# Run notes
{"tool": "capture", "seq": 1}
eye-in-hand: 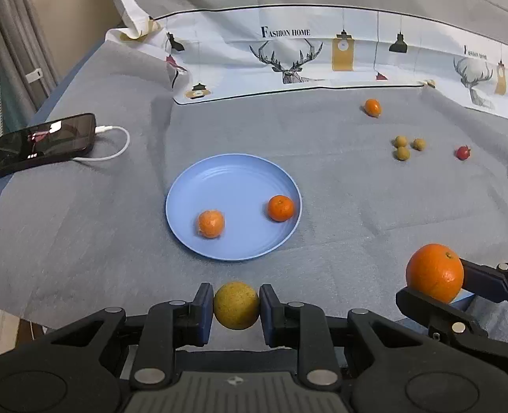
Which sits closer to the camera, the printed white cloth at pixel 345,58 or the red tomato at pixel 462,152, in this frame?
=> The red tomato
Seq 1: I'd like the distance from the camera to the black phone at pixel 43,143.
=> Around 294 millimetres
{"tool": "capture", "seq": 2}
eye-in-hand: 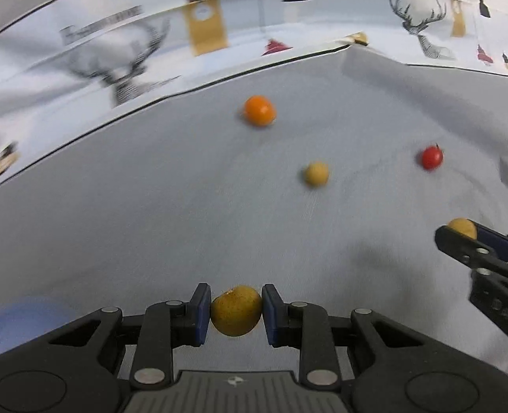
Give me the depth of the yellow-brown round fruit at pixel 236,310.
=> Around 122 millimetres
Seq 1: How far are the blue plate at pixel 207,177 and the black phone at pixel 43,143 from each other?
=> Around 261 millimetres
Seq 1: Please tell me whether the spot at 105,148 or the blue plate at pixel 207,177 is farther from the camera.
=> The blue plate at pixel 207,177
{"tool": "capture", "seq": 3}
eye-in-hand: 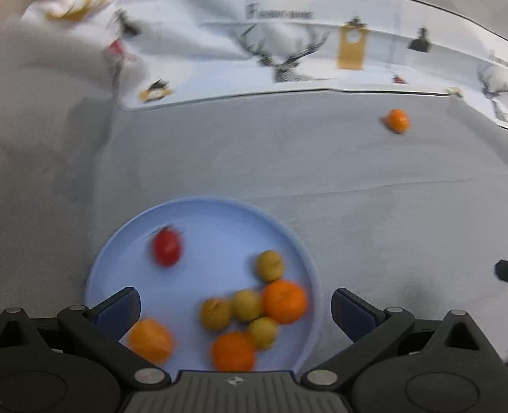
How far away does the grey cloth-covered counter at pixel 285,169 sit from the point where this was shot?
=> Around 368 millimetres
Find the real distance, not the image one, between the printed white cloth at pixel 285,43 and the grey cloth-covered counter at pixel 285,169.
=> Around 301 millimetres
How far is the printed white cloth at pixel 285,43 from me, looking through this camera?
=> Around 503 millimetres
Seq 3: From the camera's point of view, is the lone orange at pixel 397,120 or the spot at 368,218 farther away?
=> The lone orange at pixel 397,120
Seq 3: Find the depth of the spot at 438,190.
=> Around 375 millimetres
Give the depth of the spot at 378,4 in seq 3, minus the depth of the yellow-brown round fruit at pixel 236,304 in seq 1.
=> 325 millimetres
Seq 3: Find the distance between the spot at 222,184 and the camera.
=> Around 343 millimetres
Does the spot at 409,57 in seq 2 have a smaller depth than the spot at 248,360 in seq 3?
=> No
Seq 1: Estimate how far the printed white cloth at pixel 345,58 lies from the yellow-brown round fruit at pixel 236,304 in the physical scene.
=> Around 772 millimetres
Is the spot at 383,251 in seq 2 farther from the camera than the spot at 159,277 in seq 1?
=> No
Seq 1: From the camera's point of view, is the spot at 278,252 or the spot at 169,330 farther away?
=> The spot at 278,252
